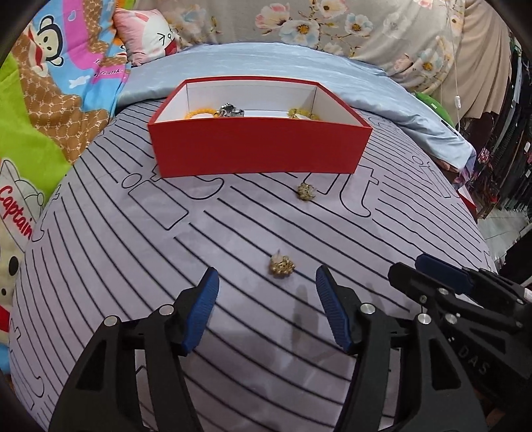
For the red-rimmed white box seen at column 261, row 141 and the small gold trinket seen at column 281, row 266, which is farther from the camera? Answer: The red-rimmed white box, it's more distant.
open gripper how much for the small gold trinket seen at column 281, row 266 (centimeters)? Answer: Around 2.0 cm, I'd say.
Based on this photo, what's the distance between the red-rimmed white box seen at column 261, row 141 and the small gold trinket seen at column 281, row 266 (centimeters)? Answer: approx 11.4 cm
